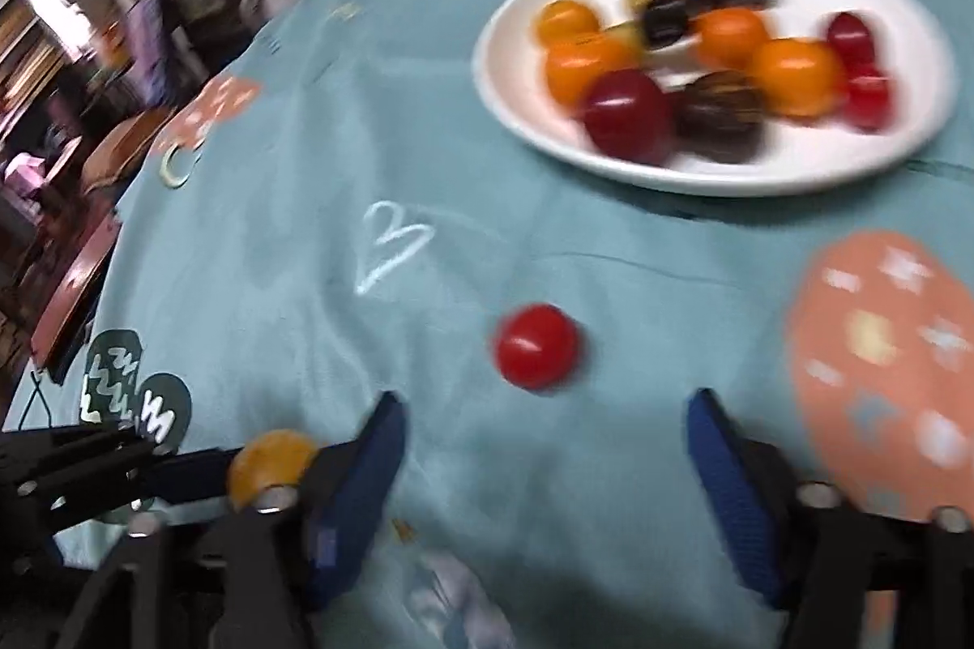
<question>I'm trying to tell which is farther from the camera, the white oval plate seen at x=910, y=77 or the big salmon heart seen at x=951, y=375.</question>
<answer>The white oval plate</answer>
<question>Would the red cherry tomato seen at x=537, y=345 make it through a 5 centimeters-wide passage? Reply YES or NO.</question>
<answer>YES</answer>
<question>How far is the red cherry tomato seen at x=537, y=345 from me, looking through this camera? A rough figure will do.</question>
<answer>Around 16 centimeters</answer>
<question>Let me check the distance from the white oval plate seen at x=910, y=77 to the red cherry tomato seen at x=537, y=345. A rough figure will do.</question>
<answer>Around 22 centimeters</answer>
